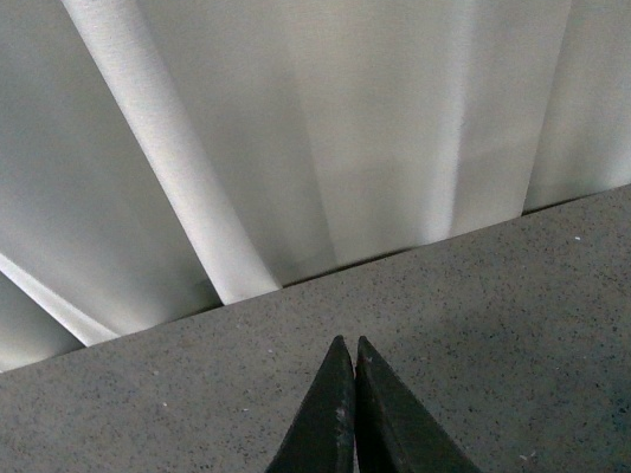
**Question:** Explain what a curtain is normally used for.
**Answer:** It is used to block light or give privacy, usually at a window.

**Question:** Camera distance of the white curtain at pixel (313, 118) (centimeters)? Answer in JSON.
**Answer:** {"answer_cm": 33}

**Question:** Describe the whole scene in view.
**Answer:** A pale, softly folded curtain hangs across the top of the view, above a grey, speckled surface. Dark, pointed gripper fingers reach up from the bottom edge, and the surface around them looks mostly empty.

**Question:** How far is the spot at (81, 446) from where the picture was taken (centimeters)? Answer in JSON.
**Answer:** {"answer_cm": 35}

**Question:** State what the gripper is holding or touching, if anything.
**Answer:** Nothing that can be seen

